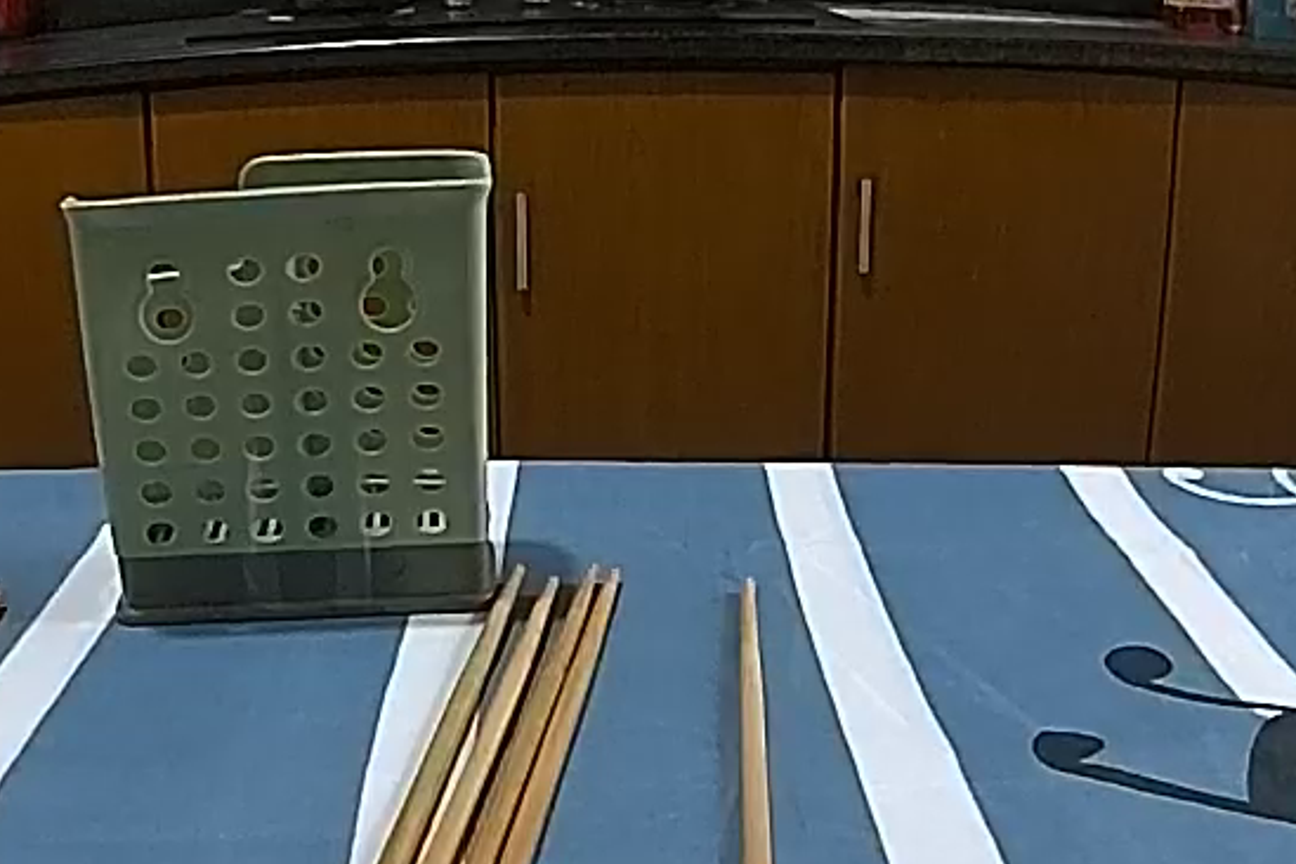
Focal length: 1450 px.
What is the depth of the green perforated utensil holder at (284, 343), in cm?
47.4
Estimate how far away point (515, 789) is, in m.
0.38
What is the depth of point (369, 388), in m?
0.46
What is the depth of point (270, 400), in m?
0.45
